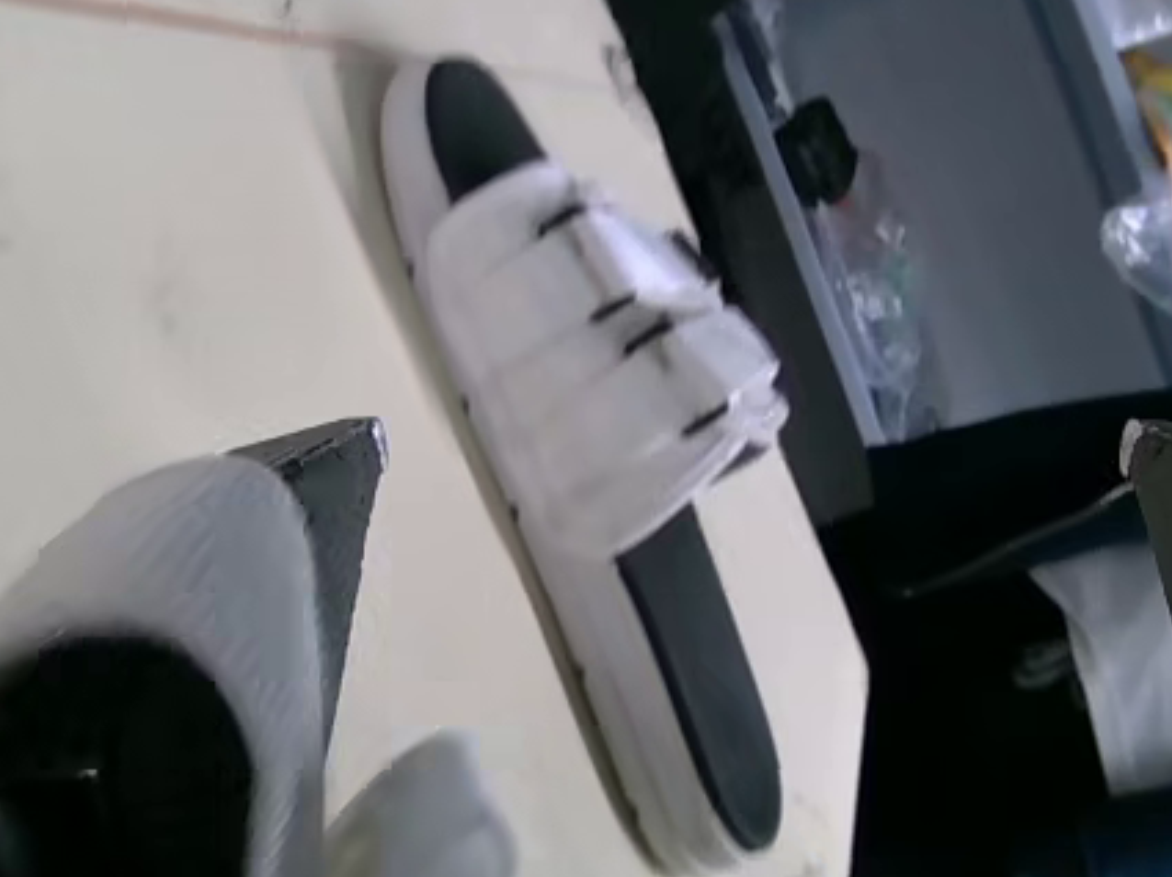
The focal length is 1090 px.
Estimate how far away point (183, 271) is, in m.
0.22
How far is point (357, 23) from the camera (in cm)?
33.1
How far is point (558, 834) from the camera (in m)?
0.28
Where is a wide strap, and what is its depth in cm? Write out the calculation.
Position in the image: (621, 387)
Endpoints: (474, 197), (693, 498)
Size in the image = √((693 - 474)² + (498 - 197)²) = 372 px
Real size ≈ 10.2 cm
Depth = focal length × real size / size in the image = 1090 × 10.2 / 372 = 29.9 cm
